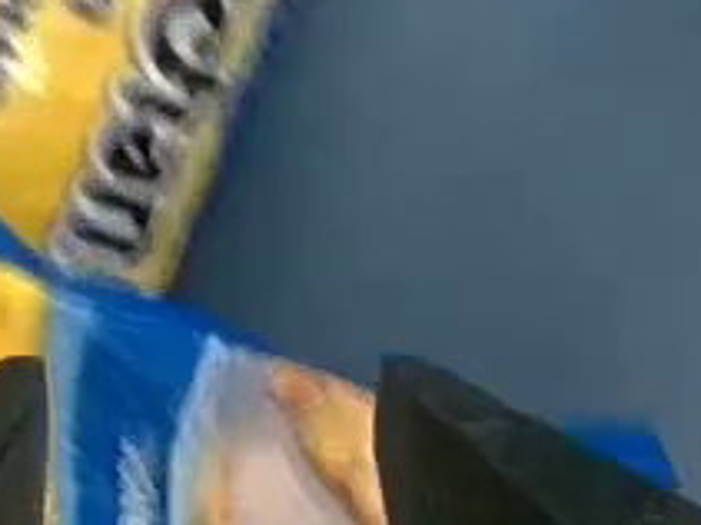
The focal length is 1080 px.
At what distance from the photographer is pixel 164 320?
135mm

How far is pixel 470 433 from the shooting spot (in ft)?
0.300

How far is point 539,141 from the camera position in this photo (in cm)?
16.9

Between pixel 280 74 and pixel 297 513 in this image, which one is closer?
pixel 297 513

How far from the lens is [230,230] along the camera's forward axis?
178 millimetres

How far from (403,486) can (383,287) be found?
0.073 metres

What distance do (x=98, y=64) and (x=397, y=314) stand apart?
0.063 m

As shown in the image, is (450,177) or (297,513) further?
(450,177)

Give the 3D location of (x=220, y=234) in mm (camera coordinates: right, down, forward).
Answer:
(-22, -5, 179)

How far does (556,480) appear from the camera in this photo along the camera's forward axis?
0.084 m

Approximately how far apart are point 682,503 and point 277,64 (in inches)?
4.36

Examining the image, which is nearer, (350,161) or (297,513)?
(297,513)

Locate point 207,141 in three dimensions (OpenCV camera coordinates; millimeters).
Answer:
(-20, -17, 148)

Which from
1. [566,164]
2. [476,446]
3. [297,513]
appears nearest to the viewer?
[476,446]

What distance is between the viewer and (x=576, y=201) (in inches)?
6.67

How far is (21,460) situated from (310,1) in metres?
0.108

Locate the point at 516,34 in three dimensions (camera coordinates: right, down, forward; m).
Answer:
(0.024, -0.034, 0.169)

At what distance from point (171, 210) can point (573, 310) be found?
62 mm

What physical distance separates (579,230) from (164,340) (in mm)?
67

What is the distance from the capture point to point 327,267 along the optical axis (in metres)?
0.176

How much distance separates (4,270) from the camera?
134 mm

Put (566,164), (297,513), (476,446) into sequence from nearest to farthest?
(476,446) < (297,513) < (566,164)

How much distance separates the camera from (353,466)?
0.142m
